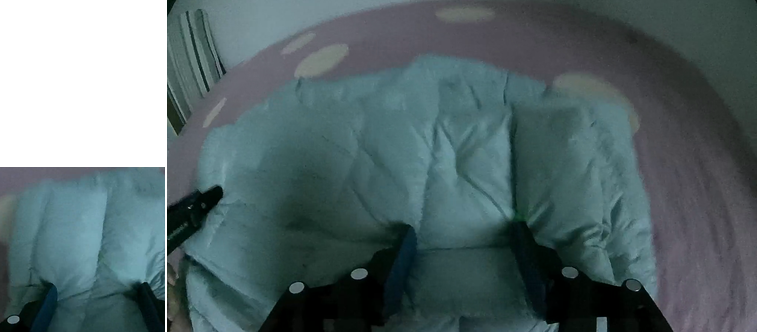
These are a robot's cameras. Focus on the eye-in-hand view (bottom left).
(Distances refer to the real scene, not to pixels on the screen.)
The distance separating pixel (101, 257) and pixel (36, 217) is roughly 0.07 m.
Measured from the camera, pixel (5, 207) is 0.22 m away.
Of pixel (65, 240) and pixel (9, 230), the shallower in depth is pixel (65, 240).
